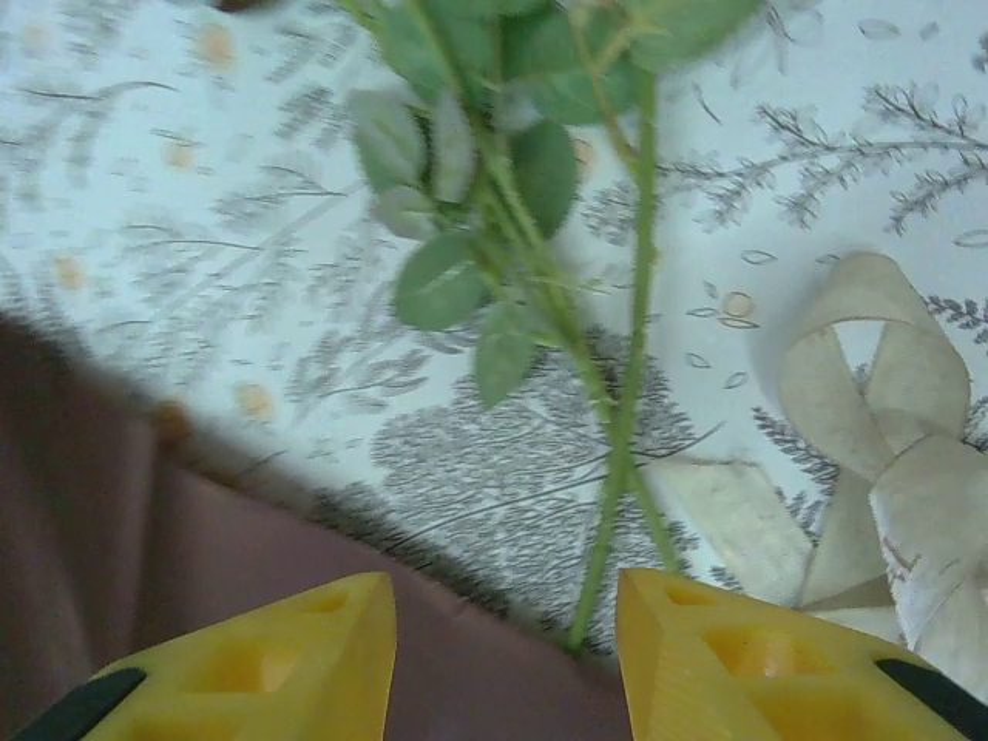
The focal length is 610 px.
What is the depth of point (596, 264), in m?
0.184
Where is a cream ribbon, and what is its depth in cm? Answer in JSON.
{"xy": [906, 517], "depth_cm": 13.4}
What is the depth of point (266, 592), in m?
0.225
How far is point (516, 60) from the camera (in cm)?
17.4
